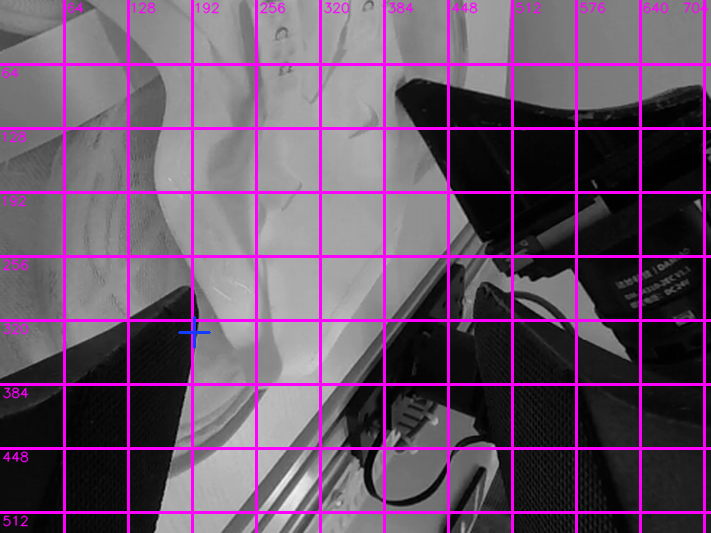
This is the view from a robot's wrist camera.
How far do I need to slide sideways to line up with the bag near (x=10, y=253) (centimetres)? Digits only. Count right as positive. -8.5
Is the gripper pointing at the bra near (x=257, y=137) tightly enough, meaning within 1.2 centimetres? no
